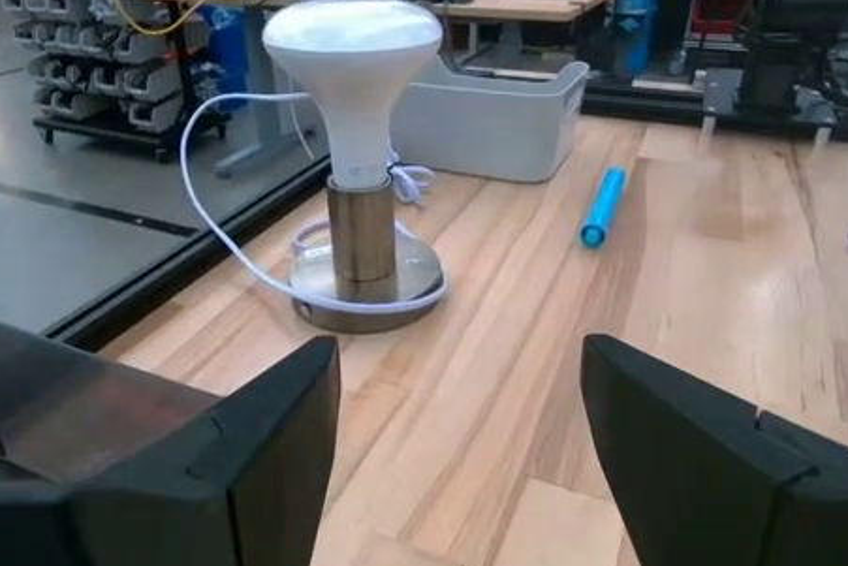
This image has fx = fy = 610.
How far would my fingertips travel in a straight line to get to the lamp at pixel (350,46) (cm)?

roughly 22.2 cm

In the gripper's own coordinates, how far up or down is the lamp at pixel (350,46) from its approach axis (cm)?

5.3 cm up

